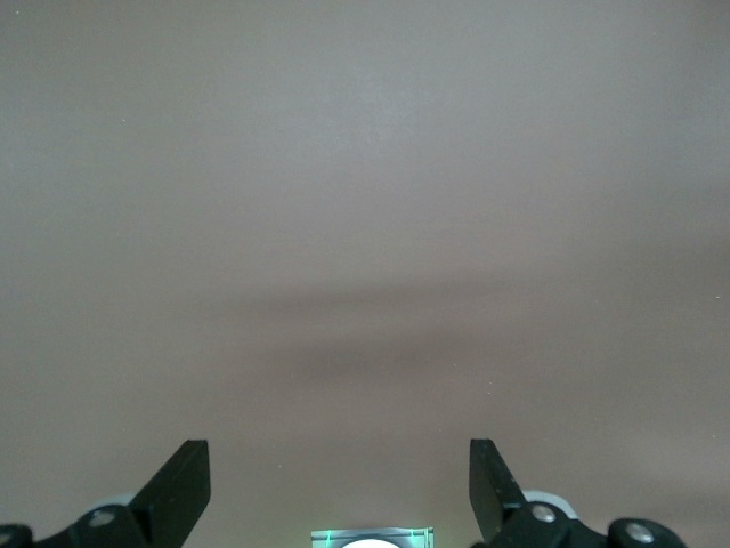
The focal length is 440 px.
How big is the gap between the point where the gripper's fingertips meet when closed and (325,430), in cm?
53.0

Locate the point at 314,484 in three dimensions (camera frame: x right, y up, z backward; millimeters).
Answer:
(-84, -319, -683)

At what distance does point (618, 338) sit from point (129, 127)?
734 millimetres

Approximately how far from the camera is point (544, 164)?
22.98 inches

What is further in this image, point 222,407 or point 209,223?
point 222,407

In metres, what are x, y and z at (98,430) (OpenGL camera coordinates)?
(-0.410, -0.231, -0.665)

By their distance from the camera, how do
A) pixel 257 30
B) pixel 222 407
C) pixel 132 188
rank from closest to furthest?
pixel 257 30 → pixel 132 188 → pixel 222 407

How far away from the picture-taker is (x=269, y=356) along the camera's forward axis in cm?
64.0

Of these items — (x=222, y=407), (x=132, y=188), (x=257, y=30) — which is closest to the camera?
(x=257, y=30)

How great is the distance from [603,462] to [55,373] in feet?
2.746

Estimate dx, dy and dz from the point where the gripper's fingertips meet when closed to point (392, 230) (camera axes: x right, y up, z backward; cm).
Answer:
(4.4, 12.9, -43.8)

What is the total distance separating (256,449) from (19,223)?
46.0 cm

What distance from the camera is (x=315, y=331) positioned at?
63.2cm

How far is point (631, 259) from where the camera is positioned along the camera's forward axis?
61.0cm

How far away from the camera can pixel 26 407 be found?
65.7 centimetres

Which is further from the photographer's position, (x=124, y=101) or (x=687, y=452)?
(x=687, y=452)

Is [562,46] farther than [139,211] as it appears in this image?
No

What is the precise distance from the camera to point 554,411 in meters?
0.657

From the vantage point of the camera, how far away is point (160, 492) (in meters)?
0.116

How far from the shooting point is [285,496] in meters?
0.687

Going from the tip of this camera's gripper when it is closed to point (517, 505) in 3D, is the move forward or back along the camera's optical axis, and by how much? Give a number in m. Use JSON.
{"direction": "back", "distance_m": 0.052}

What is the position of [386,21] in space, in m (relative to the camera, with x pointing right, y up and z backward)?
(0.022, 0.322, -0.548)

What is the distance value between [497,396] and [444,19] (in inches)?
20.36

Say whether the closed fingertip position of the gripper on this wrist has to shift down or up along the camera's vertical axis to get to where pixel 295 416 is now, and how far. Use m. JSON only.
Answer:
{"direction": "down", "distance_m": 0.142}

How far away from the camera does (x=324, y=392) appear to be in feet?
2.137

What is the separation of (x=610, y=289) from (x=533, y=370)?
0.158 meters

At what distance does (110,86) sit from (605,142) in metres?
0.648
